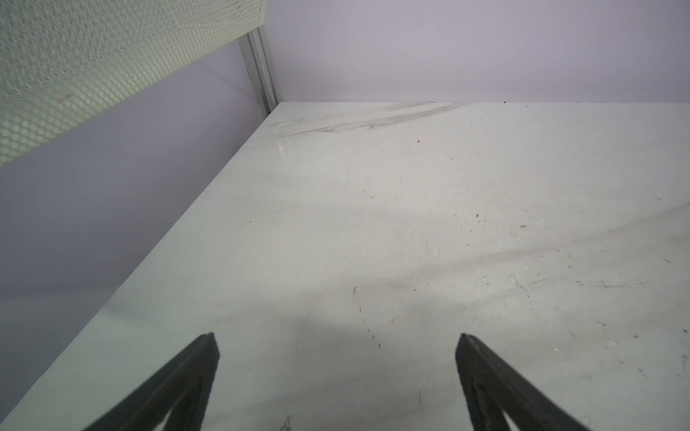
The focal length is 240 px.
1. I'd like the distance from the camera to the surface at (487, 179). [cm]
24.8 cm or so.
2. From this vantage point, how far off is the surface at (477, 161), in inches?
The camera is 10.5 in from the surface at (477, 161).
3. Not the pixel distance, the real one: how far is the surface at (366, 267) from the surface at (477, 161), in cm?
About 17.7 cm.
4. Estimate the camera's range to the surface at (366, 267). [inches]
I'd say 7.7 in.
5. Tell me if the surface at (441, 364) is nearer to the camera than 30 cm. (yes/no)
Yes.
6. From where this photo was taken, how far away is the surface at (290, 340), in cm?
It's 16.6 cm away.
